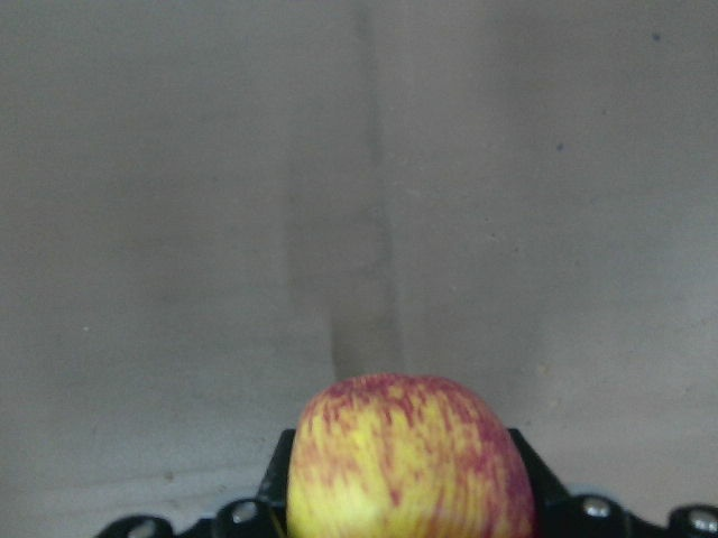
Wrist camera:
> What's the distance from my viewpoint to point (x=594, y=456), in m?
Approximately 0.212 m.
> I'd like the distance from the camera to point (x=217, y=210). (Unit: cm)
Approximately 19.6 cm.
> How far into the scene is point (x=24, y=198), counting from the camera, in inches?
Approximately 7.6 in.
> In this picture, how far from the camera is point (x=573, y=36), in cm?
Approximately 19.4 cm.
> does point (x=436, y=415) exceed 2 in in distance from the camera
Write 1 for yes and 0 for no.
1
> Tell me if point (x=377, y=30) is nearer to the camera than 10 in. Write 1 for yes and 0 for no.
1
